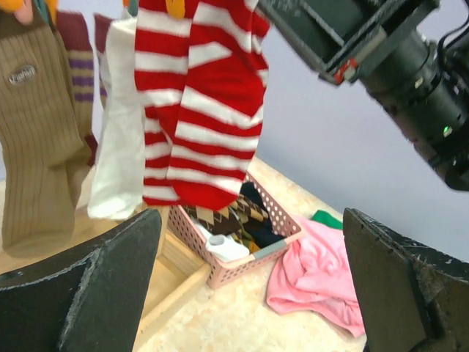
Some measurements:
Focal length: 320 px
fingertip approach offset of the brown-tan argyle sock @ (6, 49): 149 mm
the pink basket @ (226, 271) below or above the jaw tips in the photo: Below
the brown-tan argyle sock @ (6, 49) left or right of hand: Left
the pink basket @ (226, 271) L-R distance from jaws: 41 mm to the left
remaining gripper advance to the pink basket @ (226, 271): 140 mm
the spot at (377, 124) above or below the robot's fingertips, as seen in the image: Above
